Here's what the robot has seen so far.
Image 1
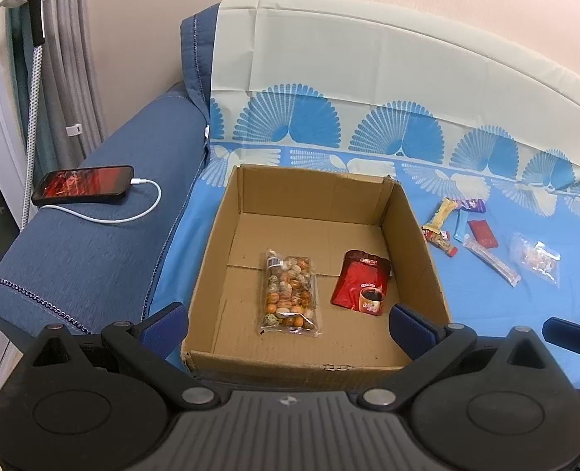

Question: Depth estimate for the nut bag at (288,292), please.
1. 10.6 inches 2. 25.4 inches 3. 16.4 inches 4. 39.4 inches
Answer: 3.

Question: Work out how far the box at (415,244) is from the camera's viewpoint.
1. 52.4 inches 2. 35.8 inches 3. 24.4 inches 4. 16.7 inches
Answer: 4.

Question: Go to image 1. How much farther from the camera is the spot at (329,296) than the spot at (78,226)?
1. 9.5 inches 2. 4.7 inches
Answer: 2.

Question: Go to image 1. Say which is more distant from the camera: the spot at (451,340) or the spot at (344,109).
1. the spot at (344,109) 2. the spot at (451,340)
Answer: 1.

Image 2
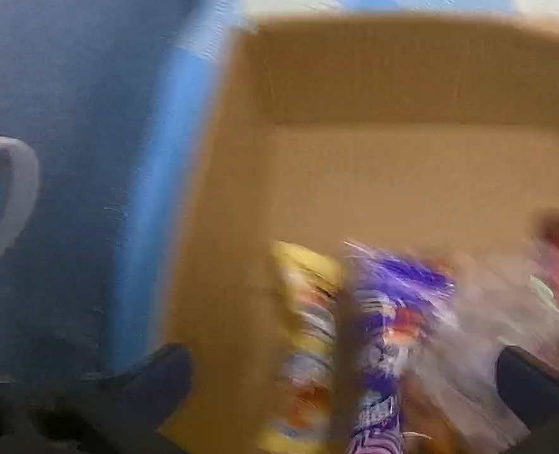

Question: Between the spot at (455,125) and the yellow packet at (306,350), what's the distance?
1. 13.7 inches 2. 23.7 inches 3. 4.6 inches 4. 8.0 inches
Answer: 4.

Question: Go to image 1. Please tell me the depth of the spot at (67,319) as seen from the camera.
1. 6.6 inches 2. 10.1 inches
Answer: 2.

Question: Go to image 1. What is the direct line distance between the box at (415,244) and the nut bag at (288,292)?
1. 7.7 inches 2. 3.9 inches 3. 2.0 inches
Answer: 1.

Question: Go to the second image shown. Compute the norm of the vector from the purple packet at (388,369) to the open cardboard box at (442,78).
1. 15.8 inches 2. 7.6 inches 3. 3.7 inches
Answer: 2.

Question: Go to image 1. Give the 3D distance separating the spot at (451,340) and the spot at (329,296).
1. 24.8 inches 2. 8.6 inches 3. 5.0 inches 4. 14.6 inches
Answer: 4.

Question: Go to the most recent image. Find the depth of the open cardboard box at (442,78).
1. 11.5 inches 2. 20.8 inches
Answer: 1.

